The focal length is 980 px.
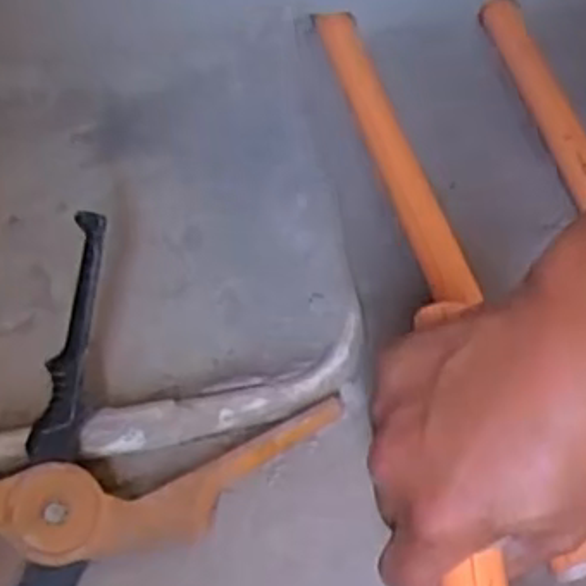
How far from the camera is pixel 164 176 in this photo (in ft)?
2.036

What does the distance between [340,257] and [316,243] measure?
17mm

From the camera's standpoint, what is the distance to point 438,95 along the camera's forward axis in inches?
26.88

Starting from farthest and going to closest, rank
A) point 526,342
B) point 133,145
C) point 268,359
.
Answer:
point 133,145, point 268,359, point 526,342

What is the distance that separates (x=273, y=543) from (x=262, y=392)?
7.9cm

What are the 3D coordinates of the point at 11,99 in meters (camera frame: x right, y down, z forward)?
(-0.189, -0.130, 0.652)

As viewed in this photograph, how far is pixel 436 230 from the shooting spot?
0.608m

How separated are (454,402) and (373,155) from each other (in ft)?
0.997

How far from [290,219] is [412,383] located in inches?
9.47

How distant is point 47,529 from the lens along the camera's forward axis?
0.457 metres

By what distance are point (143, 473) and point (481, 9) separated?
427mm

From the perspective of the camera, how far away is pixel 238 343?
56.1 cm

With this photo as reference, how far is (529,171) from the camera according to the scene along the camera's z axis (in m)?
0.649

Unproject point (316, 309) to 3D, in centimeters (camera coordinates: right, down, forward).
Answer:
(1.3, 0.9, 56.2)

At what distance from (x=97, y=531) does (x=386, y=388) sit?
0.558 feet

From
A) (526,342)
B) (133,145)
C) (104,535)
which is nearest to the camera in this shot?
(526,342)

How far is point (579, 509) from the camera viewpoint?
0.351m

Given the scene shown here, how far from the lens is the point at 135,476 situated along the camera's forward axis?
19.81 inches

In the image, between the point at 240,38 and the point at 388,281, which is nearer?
the point at 388,281

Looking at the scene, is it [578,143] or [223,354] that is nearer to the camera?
[223,354]

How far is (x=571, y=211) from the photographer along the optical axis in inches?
25.09

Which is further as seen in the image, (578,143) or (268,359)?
(578,143)

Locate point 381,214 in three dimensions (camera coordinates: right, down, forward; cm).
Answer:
(5.4, -4.8, 60.4)
